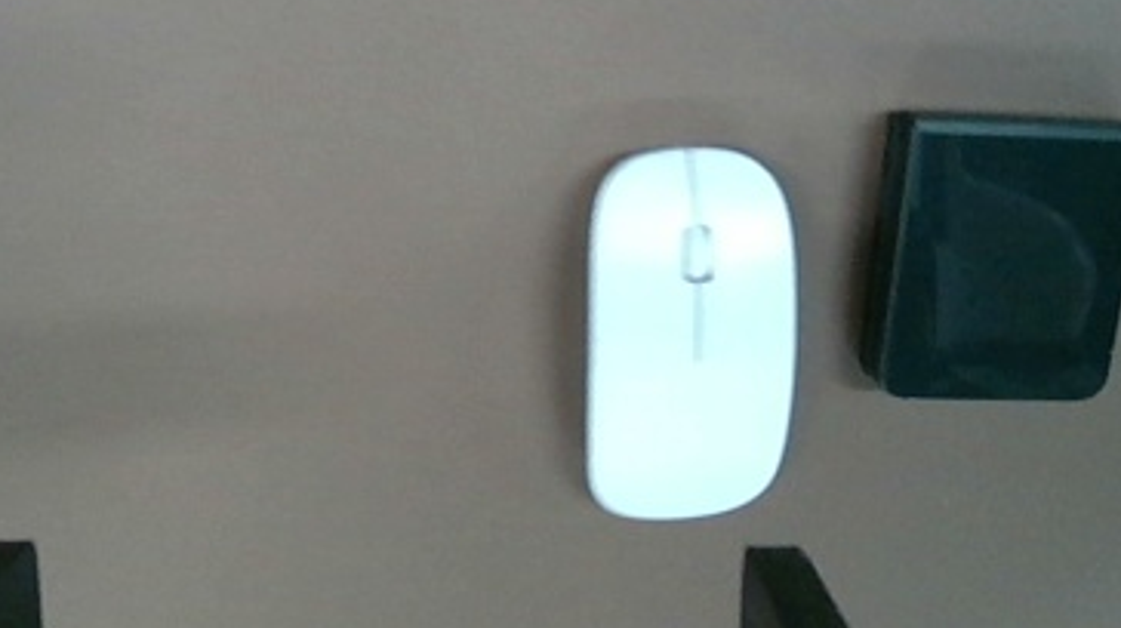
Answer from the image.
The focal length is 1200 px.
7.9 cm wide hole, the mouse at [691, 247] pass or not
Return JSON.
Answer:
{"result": true}
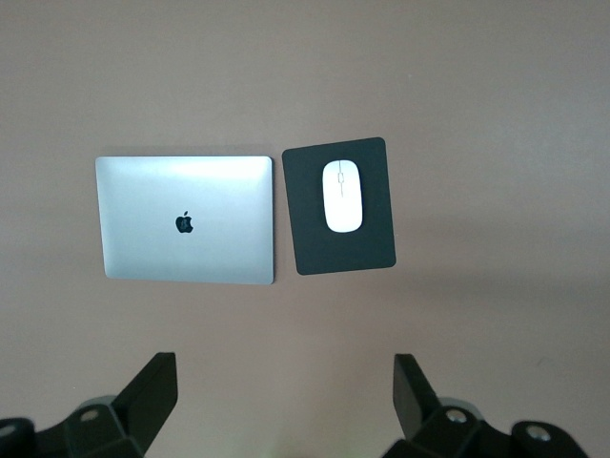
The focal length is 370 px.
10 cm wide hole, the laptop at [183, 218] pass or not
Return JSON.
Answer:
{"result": false}
